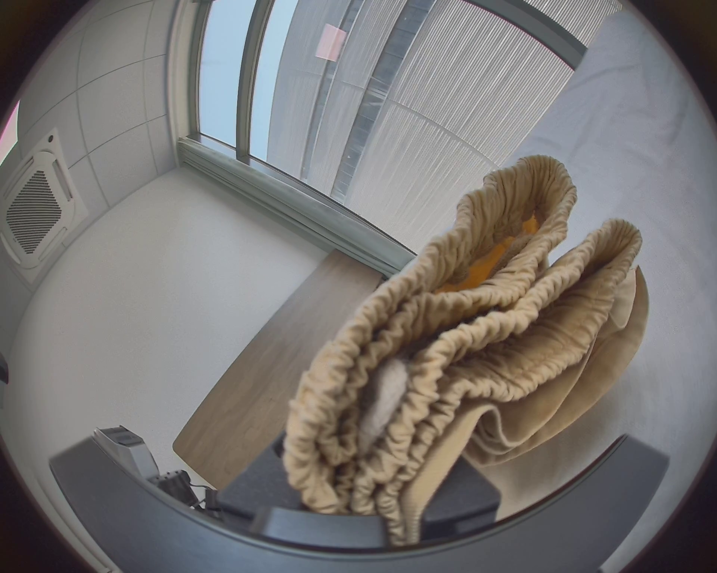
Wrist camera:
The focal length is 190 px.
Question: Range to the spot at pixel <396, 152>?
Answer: 0.844 m

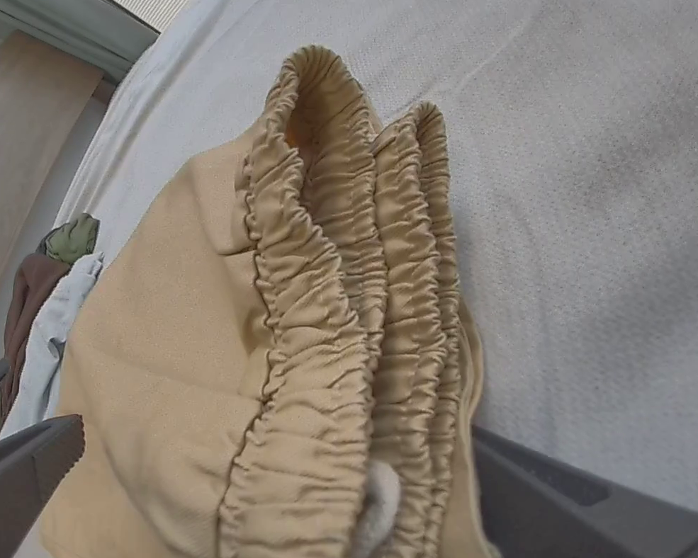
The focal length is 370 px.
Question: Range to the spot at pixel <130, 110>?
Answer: 0.620 m

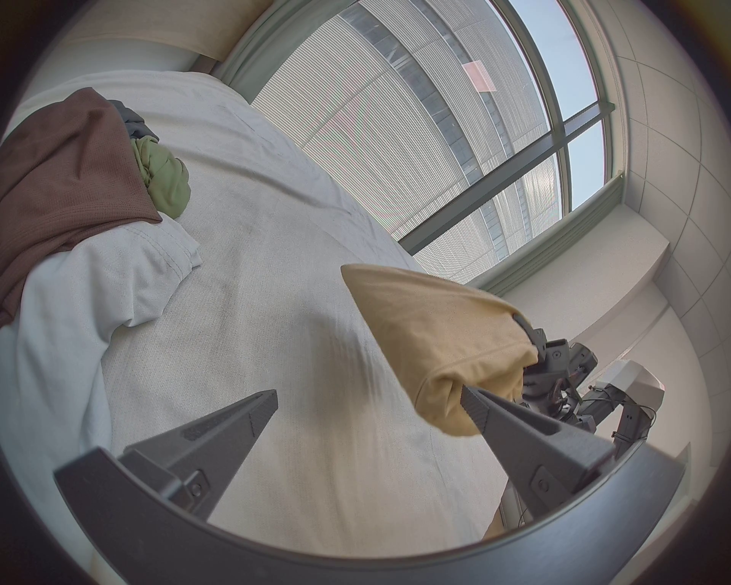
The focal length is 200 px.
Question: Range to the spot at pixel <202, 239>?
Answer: 0.197 m

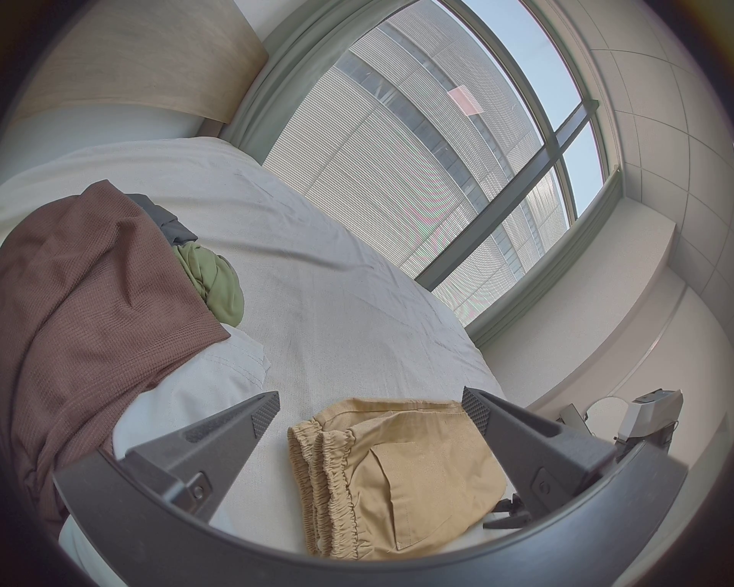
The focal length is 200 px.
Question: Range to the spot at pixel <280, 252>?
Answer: 0.405 m

